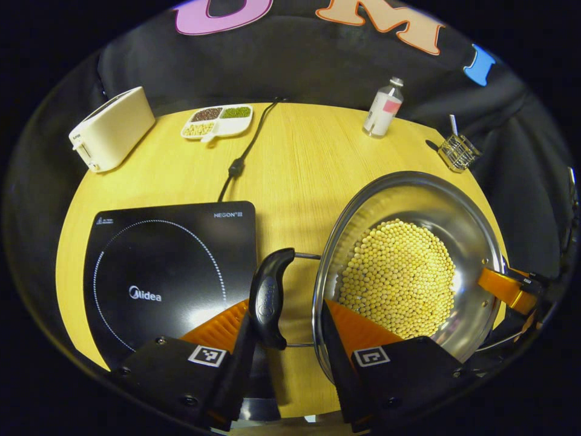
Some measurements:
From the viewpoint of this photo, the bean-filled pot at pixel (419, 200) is 189 millimeters away.
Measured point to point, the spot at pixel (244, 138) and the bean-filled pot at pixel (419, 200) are 350 millimeters apart.
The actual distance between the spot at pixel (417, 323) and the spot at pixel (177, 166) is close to 480 millimeters.
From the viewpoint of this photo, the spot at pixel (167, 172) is 313 millimeters away.
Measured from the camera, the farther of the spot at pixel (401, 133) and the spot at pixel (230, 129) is the spot at pixel (401, 133).
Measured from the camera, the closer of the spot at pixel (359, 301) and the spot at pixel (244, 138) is the spot at pixel (359, 301).
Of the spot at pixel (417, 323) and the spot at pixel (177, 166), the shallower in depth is the spot at pixel (417, 323).
